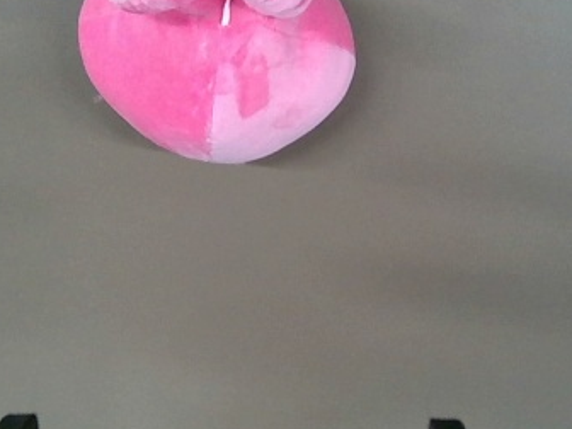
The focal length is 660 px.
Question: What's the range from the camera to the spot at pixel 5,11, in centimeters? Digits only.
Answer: 51.0

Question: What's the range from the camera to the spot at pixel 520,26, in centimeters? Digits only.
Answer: 51.5

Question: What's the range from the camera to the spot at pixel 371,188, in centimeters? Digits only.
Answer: 55.8

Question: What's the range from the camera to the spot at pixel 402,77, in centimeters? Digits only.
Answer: 52.8

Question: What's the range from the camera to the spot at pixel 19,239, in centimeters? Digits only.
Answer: 57.2

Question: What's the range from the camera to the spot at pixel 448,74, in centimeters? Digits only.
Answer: 52.7

